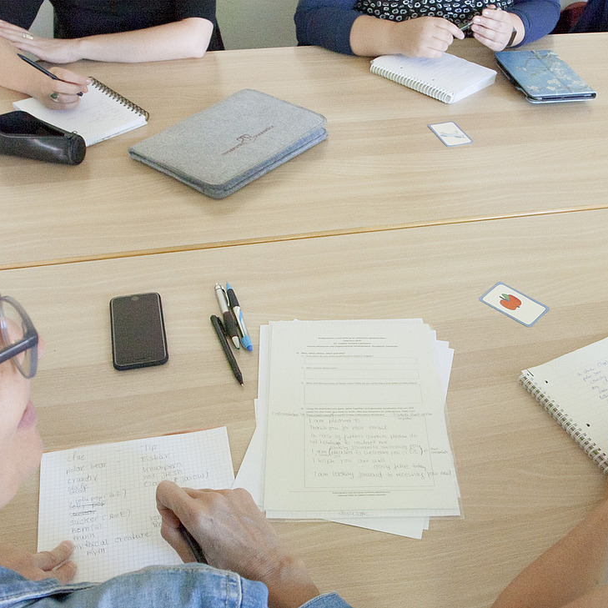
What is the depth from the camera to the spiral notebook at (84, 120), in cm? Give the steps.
Edges: (13, 103), (148, 117)
True size across the line of sight ≈ 29.5 cm
Size in pixels = √((148 - 13)² + (117 - 103)²) = 136 px
Focal length ≈ 680 px
Distance from the camera = focal length · true size / size in pixels = 680 · 29.5 / 136 = 147.5 cm
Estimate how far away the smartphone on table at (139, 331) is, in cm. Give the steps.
Edges: (132, 294), (141, 367)
True size across the line of sight ≈ 10.9 cm
Size in pixels = √((141 - 132)² + (367 - 294)²) = 74 px
Distance from the camera = focal length · true size / size in pixels = 680 · 10.9 / 74 = 100.2 cm
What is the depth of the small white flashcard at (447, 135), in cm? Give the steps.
Edges: (429, 125), (472, 141)
True size across the line of sight ≈ 10.0 cm
Size in pixels = √((472 - 429)² + (141 - 125)²) = 46 px
Distance from the camera = focal length · true size / size in pixels = 680 · 10.0 / 46 = 147.8 cm
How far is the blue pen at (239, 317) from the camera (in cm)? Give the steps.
Edges: (227, 282), (249, 351)
True size across the line of sight ≈ 10.9 cm
Size in pixels = √((249 - 227)² + (351 - 282)²) = 72 px
Distance from the camera = focal length · true size / size in pixels = 680 · 10.9 / 72 = 102.9 cm
